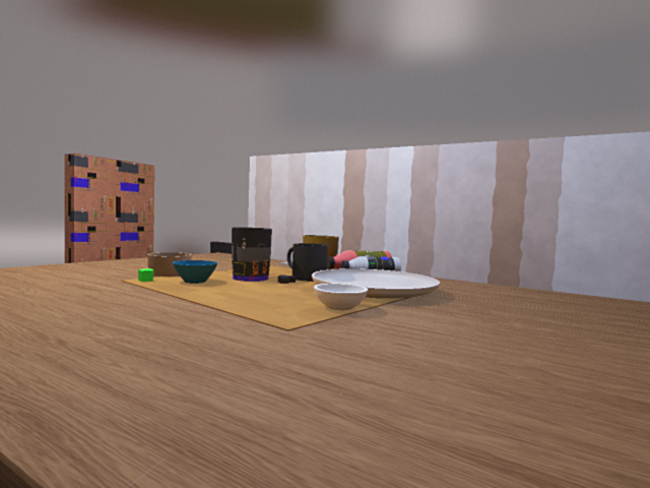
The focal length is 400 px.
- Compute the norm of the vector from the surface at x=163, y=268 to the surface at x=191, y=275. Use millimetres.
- 117 millimeters
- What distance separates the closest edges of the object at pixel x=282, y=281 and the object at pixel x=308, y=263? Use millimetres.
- 25 millimeters
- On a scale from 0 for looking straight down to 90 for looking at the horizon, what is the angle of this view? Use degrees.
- 86°
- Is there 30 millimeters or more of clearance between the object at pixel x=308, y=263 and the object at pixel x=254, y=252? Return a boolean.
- True
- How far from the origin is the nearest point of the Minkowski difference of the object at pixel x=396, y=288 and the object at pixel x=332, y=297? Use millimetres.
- 20 millimeters
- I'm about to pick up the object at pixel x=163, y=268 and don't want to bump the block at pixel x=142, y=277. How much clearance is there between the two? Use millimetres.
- 41 millimeters
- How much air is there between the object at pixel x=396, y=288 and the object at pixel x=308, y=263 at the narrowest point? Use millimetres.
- 9 millimeters
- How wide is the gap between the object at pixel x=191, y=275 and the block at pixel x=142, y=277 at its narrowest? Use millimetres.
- 40 millimeters
